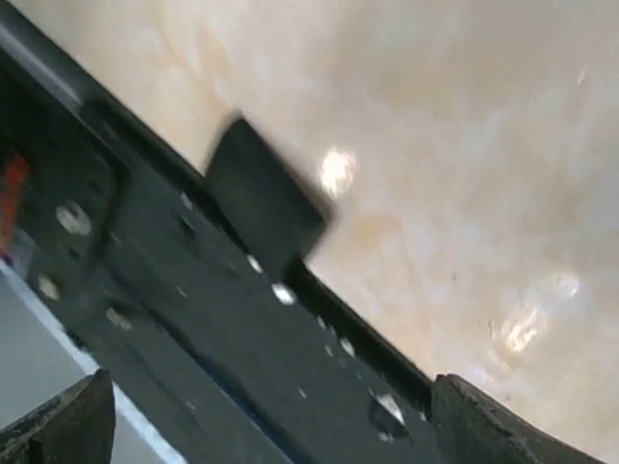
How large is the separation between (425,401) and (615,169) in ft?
0.35

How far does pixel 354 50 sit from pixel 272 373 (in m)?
0.14

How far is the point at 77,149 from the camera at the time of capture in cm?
33.3

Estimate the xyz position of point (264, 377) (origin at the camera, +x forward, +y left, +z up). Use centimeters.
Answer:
(29.7, 2.0, -6.3)

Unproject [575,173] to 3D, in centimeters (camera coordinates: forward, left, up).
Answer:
(21.6, -8.2, 1.8)

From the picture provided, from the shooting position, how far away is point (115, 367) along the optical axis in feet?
1.14

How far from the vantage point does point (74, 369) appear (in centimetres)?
37.4

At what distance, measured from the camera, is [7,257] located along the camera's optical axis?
1.270 feet

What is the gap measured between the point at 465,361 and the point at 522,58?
0.10m

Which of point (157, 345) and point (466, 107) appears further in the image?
point (157, 345)

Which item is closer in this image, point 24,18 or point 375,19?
point 375,19

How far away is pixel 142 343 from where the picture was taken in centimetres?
33.2

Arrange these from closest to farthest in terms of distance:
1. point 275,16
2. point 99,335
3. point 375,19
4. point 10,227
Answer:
1. point 375,19
2. point 275,16
3. point 99,335
4. point 10,227

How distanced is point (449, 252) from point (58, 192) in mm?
205

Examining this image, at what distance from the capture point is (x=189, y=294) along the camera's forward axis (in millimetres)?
315

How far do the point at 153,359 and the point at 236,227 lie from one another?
8.6 cm

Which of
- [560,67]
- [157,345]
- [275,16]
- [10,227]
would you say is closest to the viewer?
[560,67]

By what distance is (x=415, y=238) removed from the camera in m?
0.25

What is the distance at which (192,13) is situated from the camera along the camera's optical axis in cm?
29.3

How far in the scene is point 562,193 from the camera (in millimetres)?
219

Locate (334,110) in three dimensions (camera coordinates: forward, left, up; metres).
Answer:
(0.261, -0.009, 0.044)

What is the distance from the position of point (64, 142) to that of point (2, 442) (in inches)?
10.27
